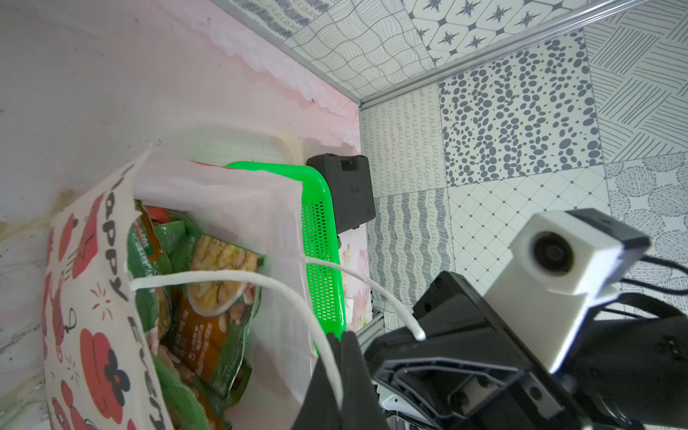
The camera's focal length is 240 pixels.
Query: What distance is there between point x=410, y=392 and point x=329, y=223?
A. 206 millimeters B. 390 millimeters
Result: B.
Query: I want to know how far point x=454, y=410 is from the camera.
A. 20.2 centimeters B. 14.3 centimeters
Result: B.
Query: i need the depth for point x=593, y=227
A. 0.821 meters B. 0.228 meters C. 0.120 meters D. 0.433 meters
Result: C.
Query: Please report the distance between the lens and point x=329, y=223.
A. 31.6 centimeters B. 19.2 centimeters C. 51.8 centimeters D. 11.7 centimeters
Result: C.
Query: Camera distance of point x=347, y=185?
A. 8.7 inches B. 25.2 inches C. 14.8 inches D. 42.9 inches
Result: B.
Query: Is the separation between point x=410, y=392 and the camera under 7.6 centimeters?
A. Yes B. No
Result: B.
